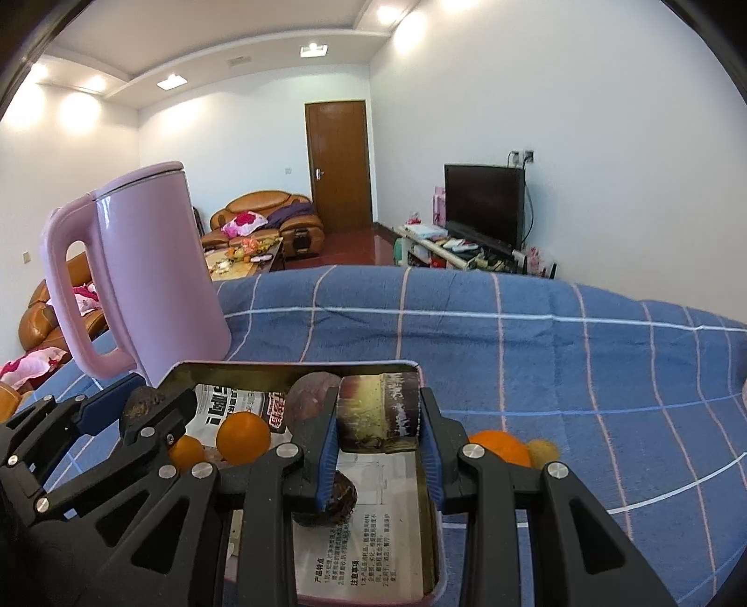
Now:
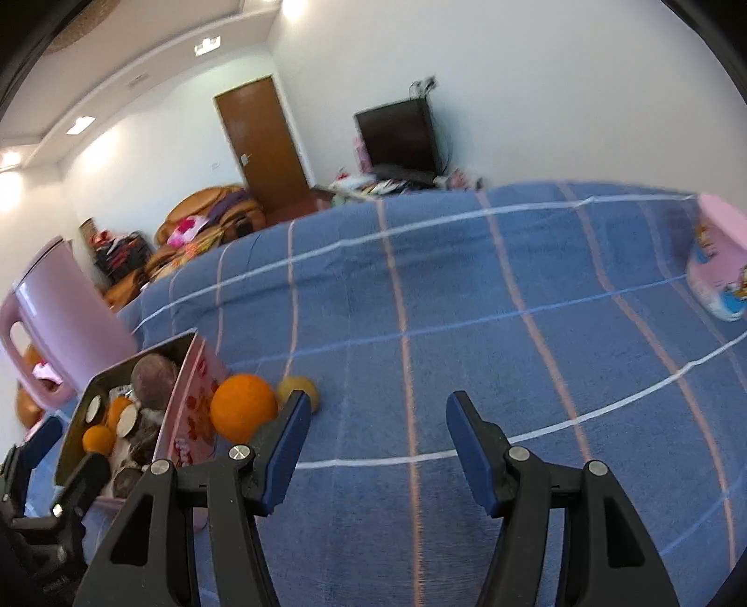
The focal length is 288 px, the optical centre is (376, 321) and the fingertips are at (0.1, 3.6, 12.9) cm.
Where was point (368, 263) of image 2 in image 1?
[570, 342]
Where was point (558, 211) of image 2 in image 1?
[685, 333]
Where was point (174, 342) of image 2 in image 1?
[372, 367]
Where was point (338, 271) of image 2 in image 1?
[548, 342]
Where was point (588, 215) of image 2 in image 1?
[699, 339]
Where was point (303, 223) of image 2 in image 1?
[507, 283]
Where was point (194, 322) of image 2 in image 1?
[353, 341]
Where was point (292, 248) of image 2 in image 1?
[500, 305]
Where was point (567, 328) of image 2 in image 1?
[686, 423]
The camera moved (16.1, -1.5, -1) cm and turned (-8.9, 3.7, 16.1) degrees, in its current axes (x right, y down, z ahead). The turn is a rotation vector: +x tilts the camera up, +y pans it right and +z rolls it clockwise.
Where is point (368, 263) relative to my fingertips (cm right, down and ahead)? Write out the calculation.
Same point in image 1: (570, 342)
Lens distortion: too large to triangulate
Depth by eye: about 23.3 cm
Right of the camera = (x - centre x) * depth / focal length = (368 - 376) * 23.3 / 288 = -0.6 cm
Down from the camera = (y - centre y) * depth / focal length = (263 - 321) * 23.3 / 288 = -4.7 cm
From the fingertips = (right, down, depth) - fingertips = (-0.6, -4.7, 23.3) - (0.1, 3.6, 12.9) = (-0.7, -8.3, 10.4) cm
Is that point where the fingertips would close? no
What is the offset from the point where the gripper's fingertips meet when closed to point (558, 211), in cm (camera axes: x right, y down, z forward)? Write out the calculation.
Same point in image 1: (685, 333)
Lens distortion: too large to triangulate
Depth by eye: about 19.8 cm
Right of the camera: about 15.7 cm
Down from the camera: about -9.5 cm
From the fingertips = (right, down, depth) - fingertips = (15.7, -9.5, 19.8) - (0.1, 3.6, 12.9) = (15.6, -13.1, 6.9) cm
Is that point where the fingertips would close? no
